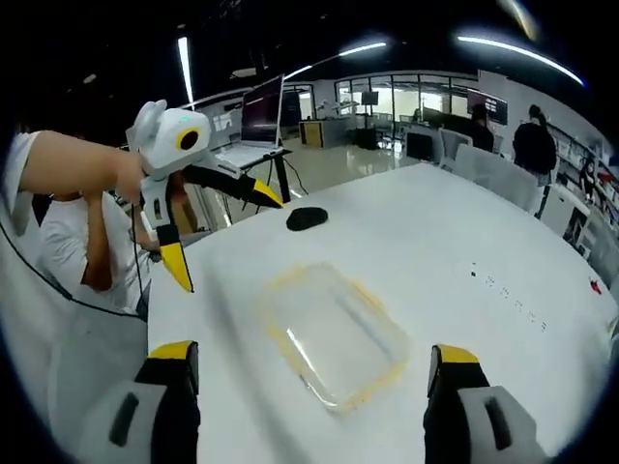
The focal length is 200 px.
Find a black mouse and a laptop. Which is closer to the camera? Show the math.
Black mouse: at (304, 217), depth ~ 47.8 cm
Laptop: at (261, 111), depth ~ 58.2 cm
Compare the depths: 47.8 < 58.2
Closer: black mouse
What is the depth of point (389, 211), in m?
0.502
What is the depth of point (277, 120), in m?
0.521
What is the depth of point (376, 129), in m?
4.091
